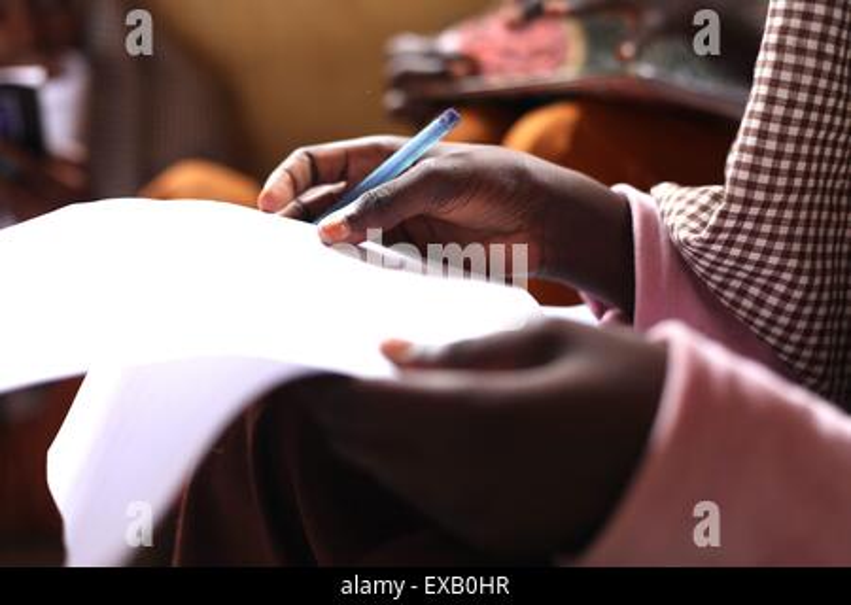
the blue pen at (401, 157) aperture needed ... 0.8 centimeters.
